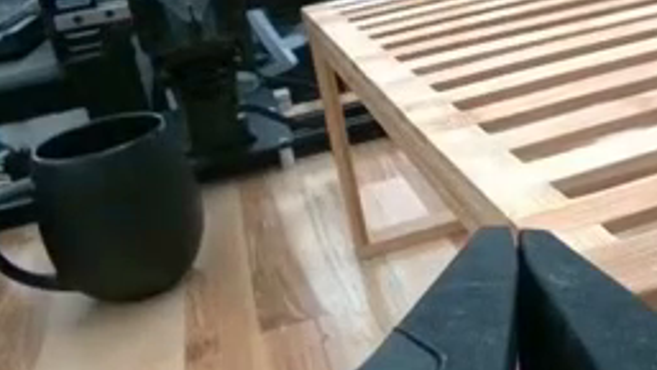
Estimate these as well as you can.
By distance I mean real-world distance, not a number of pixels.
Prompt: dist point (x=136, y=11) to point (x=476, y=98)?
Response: Straight line: 369 millimeters.

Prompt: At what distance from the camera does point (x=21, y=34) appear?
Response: Maybe 1227 millimeters.

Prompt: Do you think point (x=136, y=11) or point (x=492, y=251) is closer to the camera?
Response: That would be point (x=492, y=251).

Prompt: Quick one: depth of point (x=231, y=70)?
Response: The depth is 766 millimeters.

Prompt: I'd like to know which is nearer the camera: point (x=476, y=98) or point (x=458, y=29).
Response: Point (x=476, y=98) is closer.

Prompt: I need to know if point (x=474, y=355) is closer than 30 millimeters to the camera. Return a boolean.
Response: False

